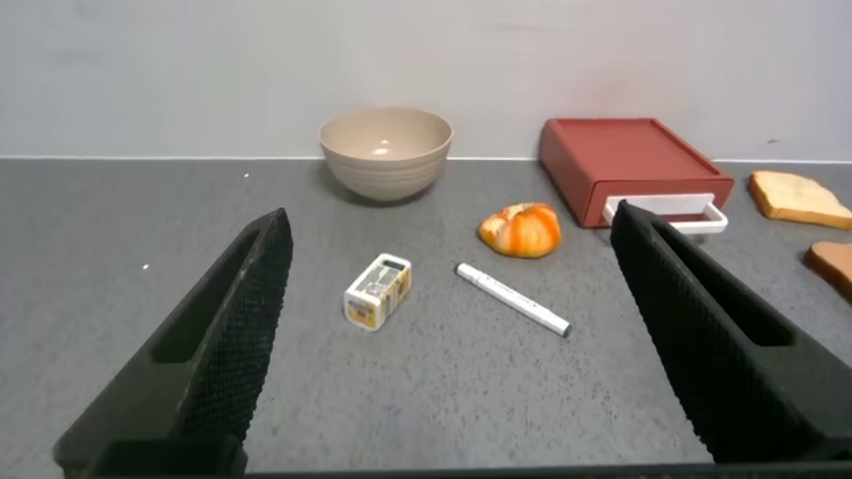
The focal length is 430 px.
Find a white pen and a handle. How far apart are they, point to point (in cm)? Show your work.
White pen: at (483, 281), depth: about 50.1 cm
Handle: at (675, 200), depth: about 57.7 cm
Gap across the image: about 29.0 cm
Depth gap = 57.7 - 50.1 = 7.6 cm
Distance = sqrt(gap across the image^2 + depth gap^2) = sqrt(29.0^2 + 7.6^2) = 30.0 cm
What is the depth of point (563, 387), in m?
0.40
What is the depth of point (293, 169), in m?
0.74
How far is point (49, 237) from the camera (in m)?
0.58
